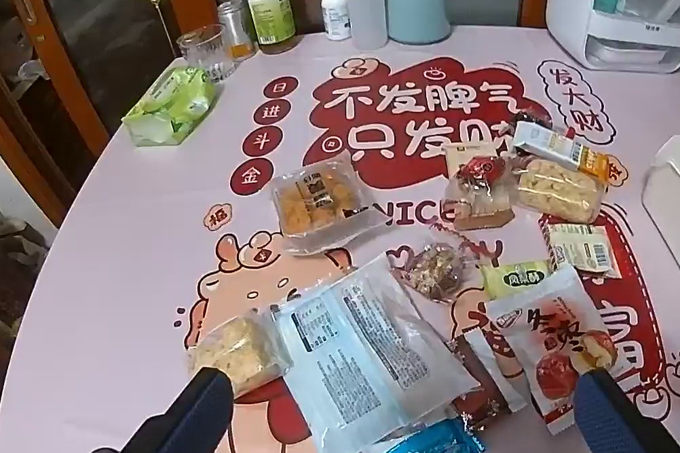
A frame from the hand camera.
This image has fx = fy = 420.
(1) To reach the teal canister, which is stationary, would the pale blue packet move closer to the camera or farther from the camera?
(A) farther
(B) closer
Solution: A
(2) The teal canister is the target. Which way does the green tissue pack have to move in the image to reach it, right or left?
(A) right
(B) left
Solution: A
(3) Judging by the photo, is the pale blue packet more to the left or more to the right than the green tissue pack?
(A) right
(B) left
Solution: A
(4) To get to the teal canister, does the green tissue pack need to travel up or down in the frame?
(A) up
(B) down
Solution: A
(5) If the green tissue pack were pushed to the pale blue packet, would it move closer to the viewer or farther from the viewer?
(A) farther
(B) closer
Solution: B
